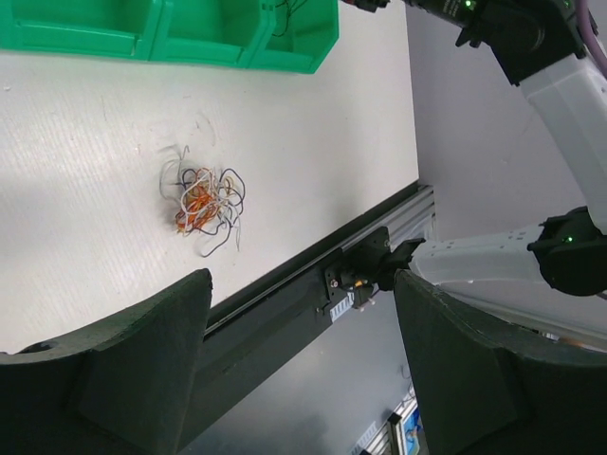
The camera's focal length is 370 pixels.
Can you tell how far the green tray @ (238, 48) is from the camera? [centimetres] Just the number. 42.3
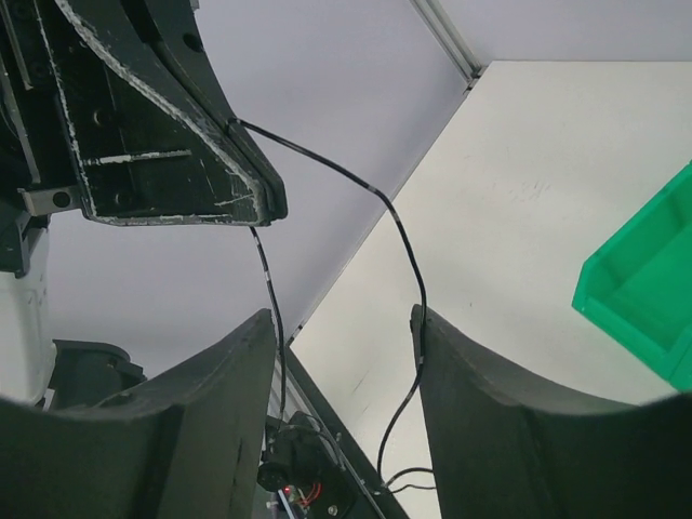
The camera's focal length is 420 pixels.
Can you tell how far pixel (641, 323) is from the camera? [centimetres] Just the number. 45.3
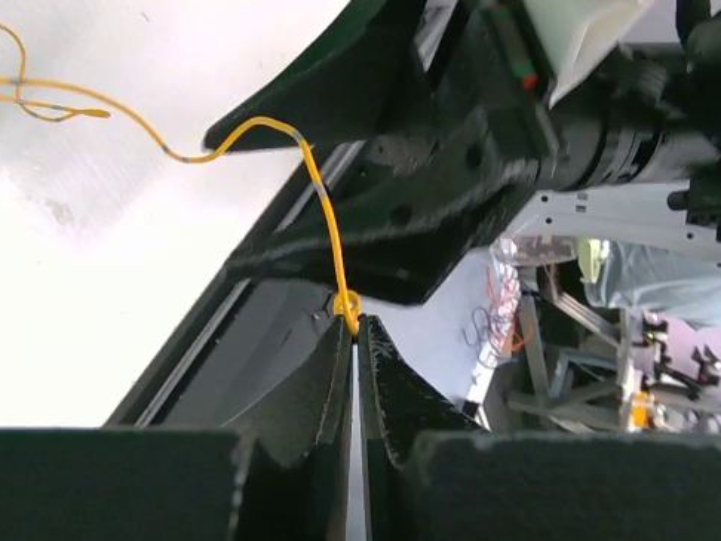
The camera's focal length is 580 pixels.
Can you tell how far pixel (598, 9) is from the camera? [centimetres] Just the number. 14.7
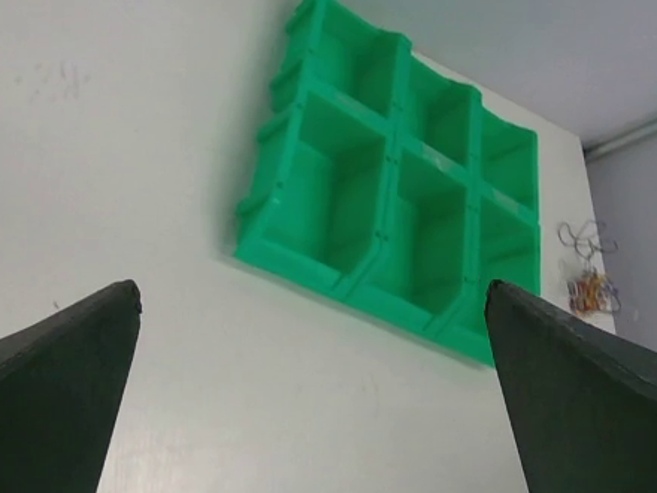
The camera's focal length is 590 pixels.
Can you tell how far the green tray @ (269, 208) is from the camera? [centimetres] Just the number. 50.2
